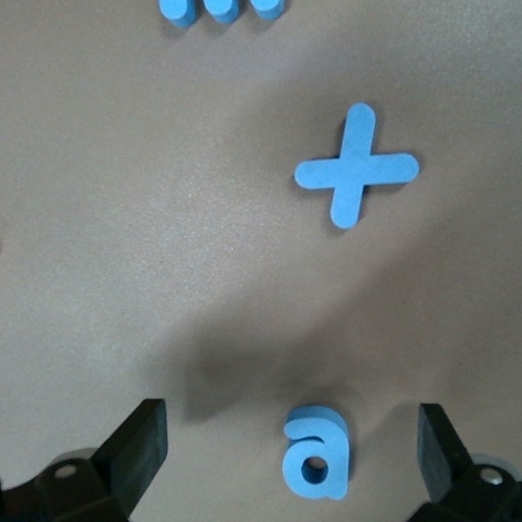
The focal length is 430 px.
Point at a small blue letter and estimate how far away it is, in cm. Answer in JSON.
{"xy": [317, 430], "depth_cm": 15.2}
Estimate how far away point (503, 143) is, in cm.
13.6
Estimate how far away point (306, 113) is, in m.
0.14
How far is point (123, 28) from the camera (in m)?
0.14
